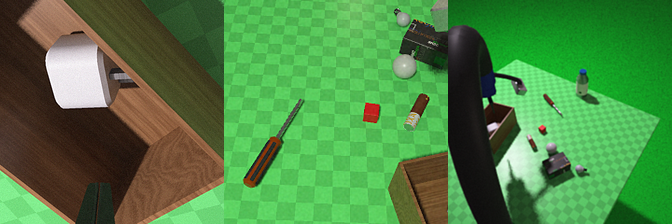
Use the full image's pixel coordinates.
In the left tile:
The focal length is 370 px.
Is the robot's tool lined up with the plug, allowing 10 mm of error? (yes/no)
No.

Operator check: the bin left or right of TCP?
Left.

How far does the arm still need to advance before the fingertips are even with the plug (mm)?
105 mm.

